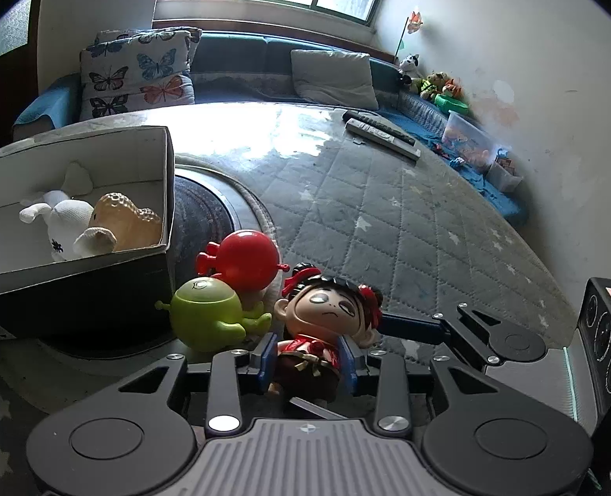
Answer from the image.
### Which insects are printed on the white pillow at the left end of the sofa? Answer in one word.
butterflies

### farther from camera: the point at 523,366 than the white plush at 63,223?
No.

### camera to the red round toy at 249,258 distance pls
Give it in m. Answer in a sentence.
The distance from the camera to the red round toy at 249,258 is 0.203 m.

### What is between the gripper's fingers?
a small doll figurine

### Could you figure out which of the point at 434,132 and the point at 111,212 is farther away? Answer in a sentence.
When the point at 434,132 and the point at 111,212 are compared by camera distance, the farther is the point at 434,132.

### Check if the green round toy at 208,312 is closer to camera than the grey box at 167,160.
Yes.

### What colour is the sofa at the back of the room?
blue

